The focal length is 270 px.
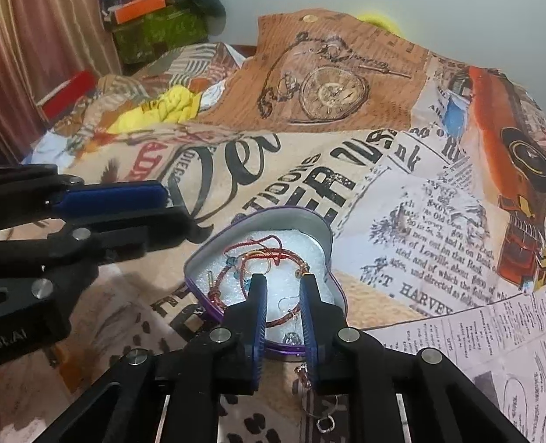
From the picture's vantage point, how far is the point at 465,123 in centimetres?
38.5

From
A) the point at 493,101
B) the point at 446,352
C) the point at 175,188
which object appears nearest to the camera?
the point at 446,352

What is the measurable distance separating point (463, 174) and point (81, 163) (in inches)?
20.05

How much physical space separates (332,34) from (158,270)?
0.537 metres

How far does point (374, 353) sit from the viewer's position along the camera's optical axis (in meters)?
0.068

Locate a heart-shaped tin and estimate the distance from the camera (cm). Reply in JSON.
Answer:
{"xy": [322, 234], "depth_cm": 18.2}

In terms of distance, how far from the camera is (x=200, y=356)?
6.8 centimetres

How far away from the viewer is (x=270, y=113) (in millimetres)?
468

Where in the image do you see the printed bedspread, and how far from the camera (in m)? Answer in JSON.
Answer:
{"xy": [419, 199], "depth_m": 0.222}

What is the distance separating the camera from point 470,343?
0.143 metres

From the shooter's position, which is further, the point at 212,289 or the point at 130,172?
the point at 130,172

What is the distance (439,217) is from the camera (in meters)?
0.212

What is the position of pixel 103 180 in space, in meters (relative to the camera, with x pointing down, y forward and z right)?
(-0.048, 0.277, -0.203)

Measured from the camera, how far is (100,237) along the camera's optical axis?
8.0 centimetres

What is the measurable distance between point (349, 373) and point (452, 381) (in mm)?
30

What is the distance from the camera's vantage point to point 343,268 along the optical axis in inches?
7.69

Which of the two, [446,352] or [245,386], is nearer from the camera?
[245,386]

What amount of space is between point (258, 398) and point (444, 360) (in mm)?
115

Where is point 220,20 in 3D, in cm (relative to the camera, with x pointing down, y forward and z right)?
(-123.5, 130.5, -32.9)
